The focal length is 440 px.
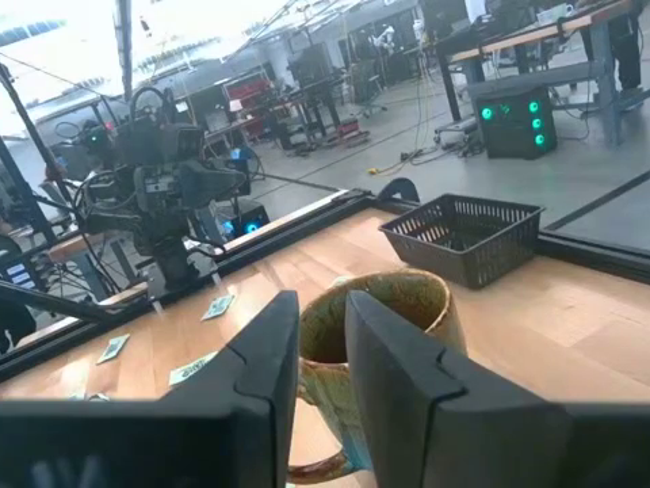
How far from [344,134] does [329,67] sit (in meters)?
0.735

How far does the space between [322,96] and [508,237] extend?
460.1 centimetres

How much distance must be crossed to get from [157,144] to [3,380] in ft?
1.528

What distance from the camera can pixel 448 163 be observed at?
13.718ft

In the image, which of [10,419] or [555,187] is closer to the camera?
[10,419]

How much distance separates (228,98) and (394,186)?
166.29 inches

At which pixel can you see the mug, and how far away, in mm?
[335,391], 239 mm

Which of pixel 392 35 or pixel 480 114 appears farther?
pixel 392 35

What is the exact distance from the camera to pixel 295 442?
34.7 cm

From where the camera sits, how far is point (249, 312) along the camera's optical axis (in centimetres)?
59.0

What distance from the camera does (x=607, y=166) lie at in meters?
2.910

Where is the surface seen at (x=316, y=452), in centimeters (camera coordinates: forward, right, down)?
(33.1, -0.7, 15.7)

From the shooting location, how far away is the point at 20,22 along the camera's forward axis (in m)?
3.264

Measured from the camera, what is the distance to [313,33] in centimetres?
458.3

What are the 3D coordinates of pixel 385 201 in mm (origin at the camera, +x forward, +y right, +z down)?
(793, 105, -77)

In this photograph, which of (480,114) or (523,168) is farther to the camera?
(480,114)

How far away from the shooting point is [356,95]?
4.818 meters

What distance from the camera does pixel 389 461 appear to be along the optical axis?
8.5 cm
